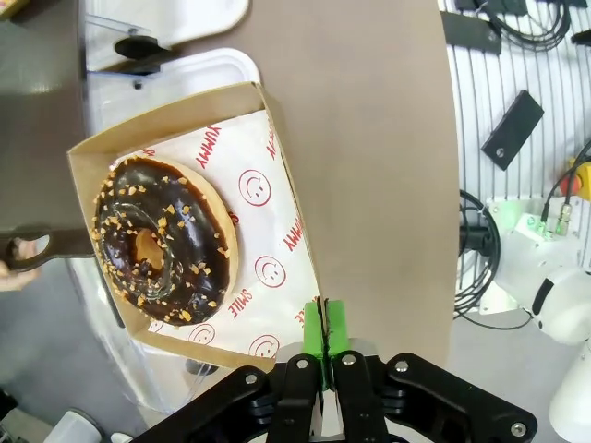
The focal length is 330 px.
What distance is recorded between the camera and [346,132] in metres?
0.408

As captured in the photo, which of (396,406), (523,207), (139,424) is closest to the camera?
(396,406)

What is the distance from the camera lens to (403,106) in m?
0.389

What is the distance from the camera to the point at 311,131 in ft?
1.355

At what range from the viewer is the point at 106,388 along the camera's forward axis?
193.4 cm

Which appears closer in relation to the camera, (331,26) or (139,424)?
(331,26)

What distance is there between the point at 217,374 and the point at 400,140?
44.4 cm

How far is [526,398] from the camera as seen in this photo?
915 mm

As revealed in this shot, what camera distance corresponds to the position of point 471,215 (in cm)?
54.6

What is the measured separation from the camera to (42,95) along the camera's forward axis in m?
0.265

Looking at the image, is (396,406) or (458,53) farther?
(458,53)

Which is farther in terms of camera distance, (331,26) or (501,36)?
(501,36)

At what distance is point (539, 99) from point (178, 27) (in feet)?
2.042

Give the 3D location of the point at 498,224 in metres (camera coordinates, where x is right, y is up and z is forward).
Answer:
(0.375, 0.003, 0.539)

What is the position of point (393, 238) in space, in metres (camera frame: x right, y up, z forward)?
(0.135, -0.017, 0.444)

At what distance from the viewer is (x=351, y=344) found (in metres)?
0.118

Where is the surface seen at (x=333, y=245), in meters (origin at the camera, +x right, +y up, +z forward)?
(0.054, -0.027, 0.457)

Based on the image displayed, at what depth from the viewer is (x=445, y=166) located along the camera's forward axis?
0.406 meters

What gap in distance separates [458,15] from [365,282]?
475mm

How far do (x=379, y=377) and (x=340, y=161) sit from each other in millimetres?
349

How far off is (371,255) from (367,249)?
0.011 m

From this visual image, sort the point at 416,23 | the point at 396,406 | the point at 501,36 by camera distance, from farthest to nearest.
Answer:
the point at 501,36, the point at 416,23, the point at 396,406

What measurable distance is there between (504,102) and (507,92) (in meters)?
0.021
